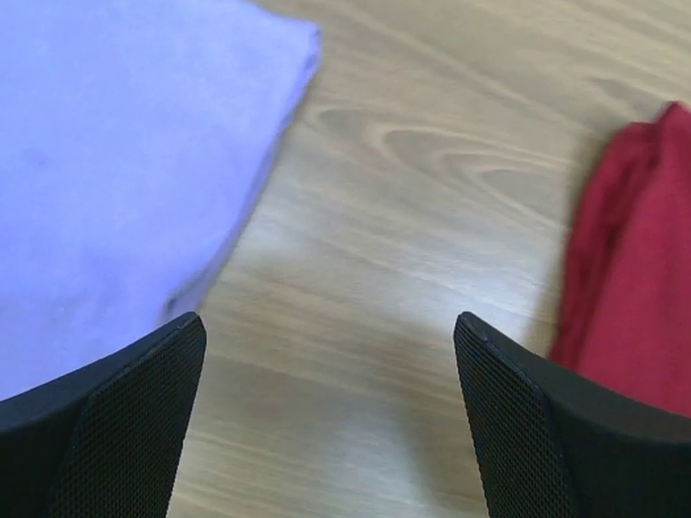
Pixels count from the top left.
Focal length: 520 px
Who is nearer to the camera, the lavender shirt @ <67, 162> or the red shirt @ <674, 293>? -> The lavender shirt is closest.
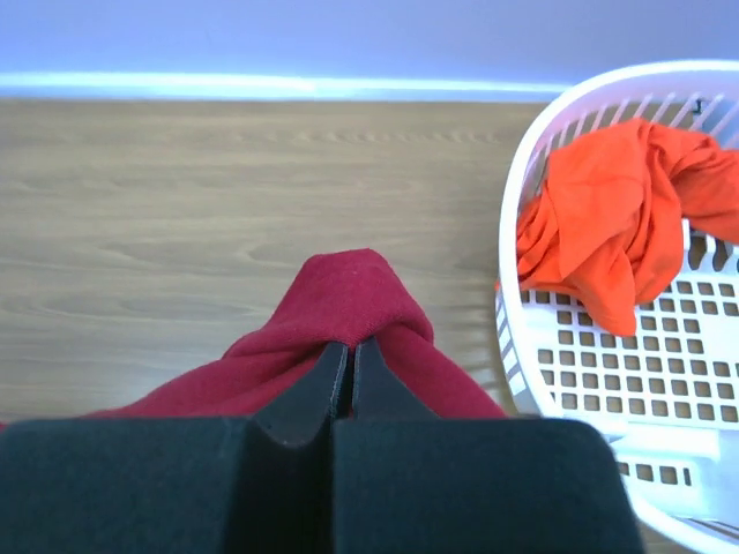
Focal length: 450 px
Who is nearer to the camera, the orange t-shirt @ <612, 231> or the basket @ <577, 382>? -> The orange t-shirt is closest.
